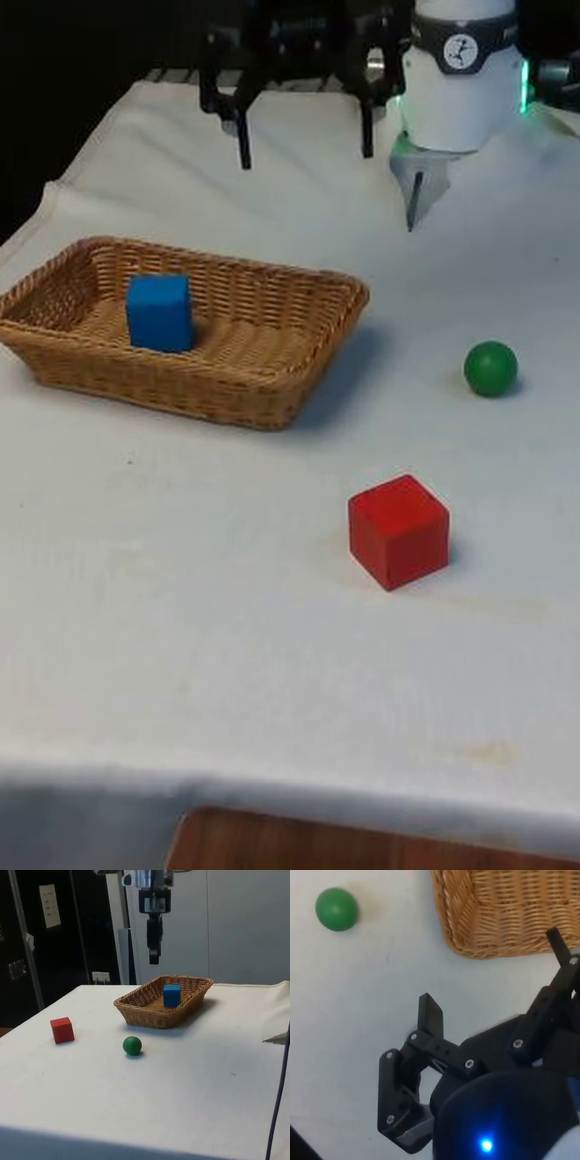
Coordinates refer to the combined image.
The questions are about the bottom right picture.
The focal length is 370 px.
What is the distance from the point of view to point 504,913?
0.393m

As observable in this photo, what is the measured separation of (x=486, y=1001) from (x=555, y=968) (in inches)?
3.82

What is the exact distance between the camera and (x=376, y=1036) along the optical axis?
0.534 meters

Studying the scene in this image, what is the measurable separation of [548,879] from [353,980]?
0.259 meters

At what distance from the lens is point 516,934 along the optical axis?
15.00 inches

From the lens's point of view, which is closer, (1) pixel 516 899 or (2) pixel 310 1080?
(1) pixel 516 899

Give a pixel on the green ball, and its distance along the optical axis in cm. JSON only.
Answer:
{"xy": [337, 909], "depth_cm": 38.0}

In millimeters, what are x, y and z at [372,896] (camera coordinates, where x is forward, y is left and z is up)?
(408, 68, 130)

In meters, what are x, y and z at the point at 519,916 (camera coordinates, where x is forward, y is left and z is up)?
(0.389, -0.090, 0.104)

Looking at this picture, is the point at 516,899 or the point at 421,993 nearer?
the point at 516,899

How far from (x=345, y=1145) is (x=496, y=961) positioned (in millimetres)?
478

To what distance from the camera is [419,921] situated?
1.385 feet

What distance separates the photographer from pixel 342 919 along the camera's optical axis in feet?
1.267

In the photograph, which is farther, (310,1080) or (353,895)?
(310,1080)

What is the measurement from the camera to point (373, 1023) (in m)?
0.520

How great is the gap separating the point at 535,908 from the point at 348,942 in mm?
218

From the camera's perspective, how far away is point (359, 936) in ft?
1.441

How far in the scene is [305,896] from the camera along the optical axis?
1.358 feet
